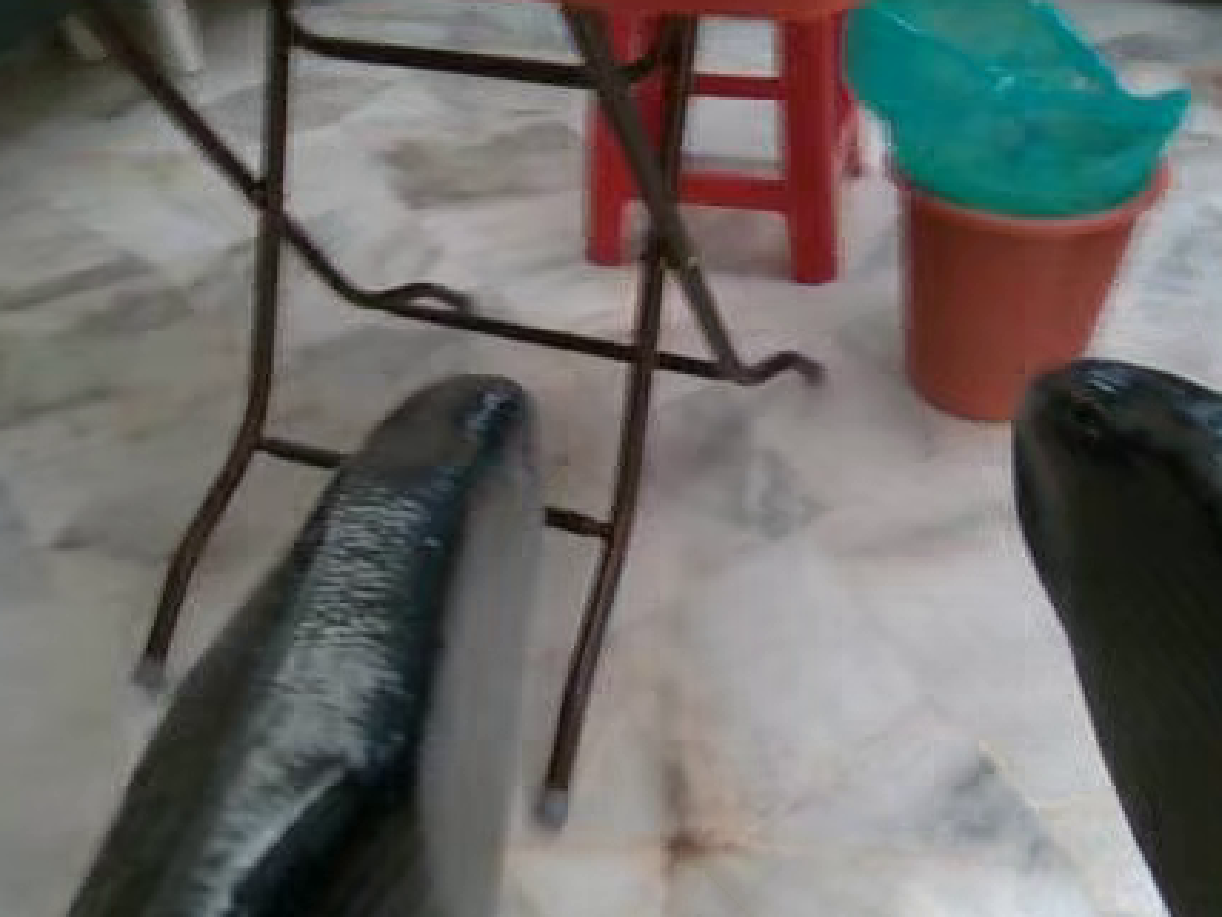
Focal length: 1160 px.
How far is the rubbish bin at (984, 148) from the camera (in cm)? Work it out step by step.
Real size ≈ 30.6 cm
Edge pixels: (905, 310), (1053, 10)
Size in the image = √((1053 - 905)² + (310 - 10)²) = 335 px
Depth = focal length × real size / size in the image = 1160 × 30.6 / 335 = 106.0 cm
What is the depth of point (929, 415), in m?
1.217
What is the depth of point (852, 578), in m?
1.063
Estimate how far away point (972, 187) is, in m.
1.018
